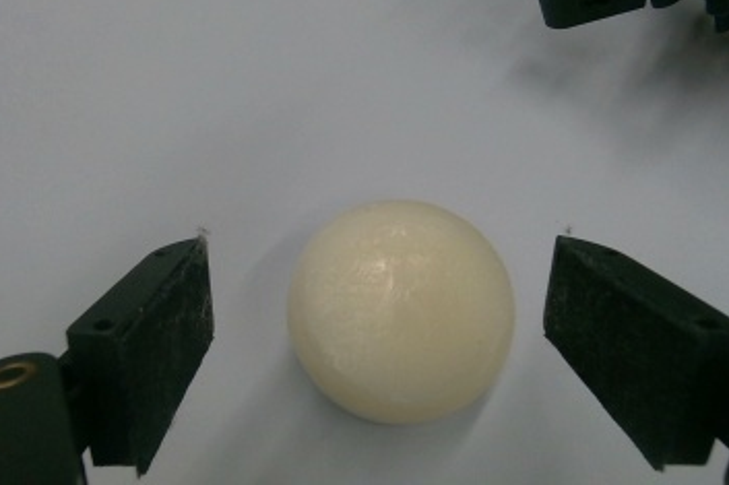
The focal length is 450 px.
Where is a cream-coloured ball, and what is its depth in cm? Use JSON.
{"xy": [401, 308], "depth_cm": 12.3}
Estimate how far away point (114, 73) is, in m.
0.217
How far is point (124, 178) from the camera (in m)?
0.186
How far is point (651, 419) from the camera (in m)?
0.070
